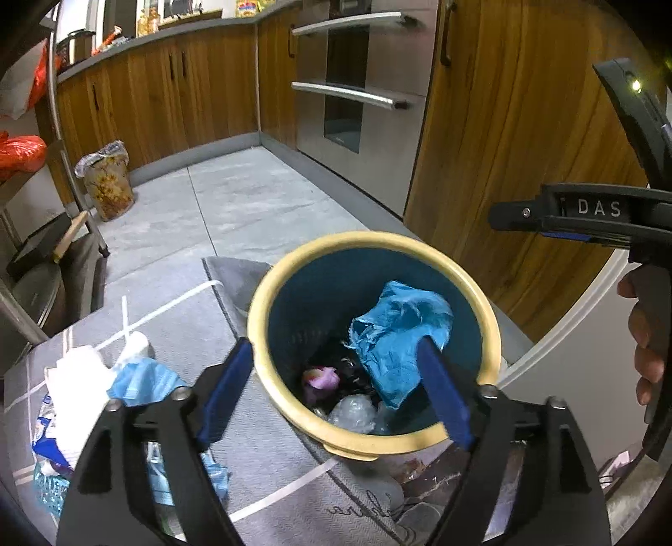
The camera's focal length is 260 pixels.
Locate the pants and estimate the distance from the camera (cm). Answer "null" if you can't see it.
null
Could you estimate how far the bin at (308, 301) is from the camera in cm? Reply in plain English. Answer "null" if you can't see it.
Looking through the camera, the bin at (308, 301) is about 32.5 cm away.
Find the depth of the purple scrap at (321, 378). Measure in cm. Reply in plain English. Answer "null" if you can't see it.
The range from the camera to the purple scrap at (321, 378) is 35.2 cm.
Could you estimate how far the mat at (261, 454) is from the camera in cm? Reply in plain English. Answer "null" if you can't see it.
As far as I can tell, the mat at (261, 454) is 17.1 cm from the camera.
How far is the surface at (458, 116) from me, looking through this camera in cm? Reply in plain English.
From the viewpoint of this photo, the surface at (458, 116) is 36.8 cm away.
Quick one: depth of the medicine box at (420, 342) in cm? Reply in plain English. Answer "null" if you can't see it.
null
